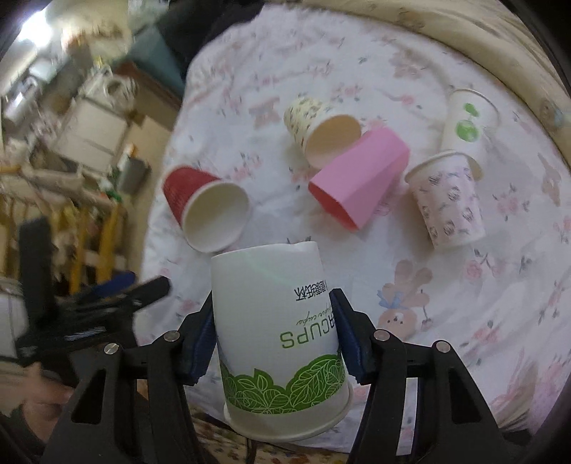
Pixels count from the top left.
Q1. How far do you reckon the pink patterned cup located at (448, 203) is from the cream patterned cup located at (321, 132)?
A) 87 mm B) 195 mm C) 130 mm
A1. C)

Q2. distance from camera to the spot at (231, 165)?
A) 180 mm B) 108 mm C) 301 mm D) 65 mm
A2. C)

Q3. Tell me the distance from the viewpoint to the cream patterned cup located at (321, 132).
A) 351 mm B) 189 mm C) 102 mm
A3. B)

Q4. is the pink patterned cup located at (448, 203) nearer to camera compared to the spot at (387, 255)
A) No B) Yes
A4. B)

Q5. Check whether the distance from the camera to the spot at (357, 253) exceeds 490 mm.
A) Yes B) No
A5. B)

